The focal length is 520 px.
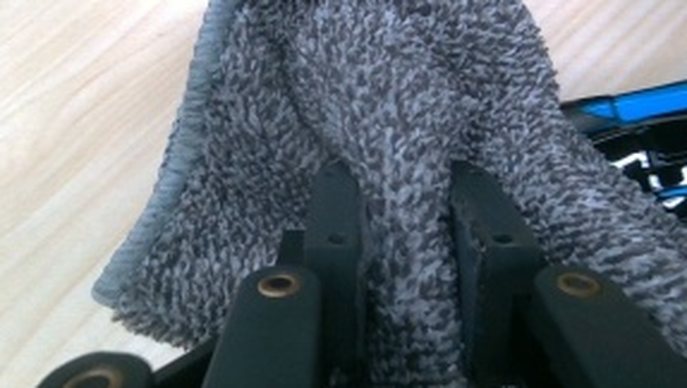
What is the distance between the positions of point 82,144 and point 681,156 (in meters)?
0.181

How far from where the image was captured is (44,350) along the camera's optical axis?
0.160 m

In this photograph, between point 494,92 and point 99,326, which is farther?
point 99,326

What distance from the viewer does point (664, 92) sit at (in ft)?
0.440

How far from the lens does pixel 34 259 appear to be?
0.555ft

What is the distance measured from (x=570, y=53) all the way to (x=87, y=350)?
177 millimetres

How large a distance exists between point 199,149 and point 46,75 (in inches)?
4.93

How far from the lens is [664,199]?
12.3cm

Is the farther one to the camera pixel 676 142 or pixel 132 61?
pixel 132 61

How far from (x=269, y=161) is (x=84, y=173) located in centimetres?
10.3

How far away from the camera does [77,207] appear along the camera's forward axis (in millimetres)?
172

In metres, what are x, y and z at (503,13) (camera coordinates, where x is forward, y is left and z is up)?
(0.090, -0.029, 0.032)

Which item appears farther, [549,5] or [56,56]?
[56,56]

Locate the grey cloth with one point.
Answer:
(381,87)

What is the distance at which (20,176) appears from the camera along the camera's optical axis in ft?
0.587

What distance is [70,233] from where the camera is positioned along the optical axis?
170 mm

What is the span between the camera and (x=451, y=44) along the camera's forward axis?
0.090 metres

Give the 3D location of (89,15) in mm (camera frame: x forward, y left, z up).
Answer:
(195, 96, 68)
